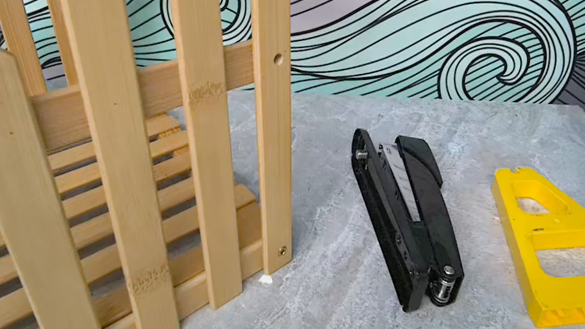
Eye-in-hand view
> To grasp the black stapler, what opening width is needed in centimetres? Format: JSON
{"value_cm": 5.0}
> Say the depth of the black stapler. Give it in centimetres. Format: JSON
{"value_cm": 33.8}
